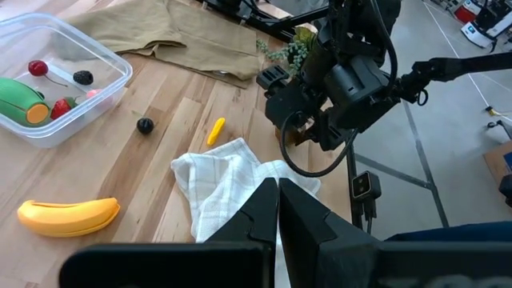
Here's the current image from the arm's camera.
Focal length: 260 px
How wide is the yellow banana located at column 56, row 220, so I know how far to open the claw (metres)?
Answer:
approx. 0.035 m
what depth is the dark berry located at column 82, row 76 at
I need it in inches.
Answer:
approx. 15.7 in
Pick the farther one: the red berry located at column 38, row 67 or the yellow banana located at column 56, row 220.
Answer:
the red berry
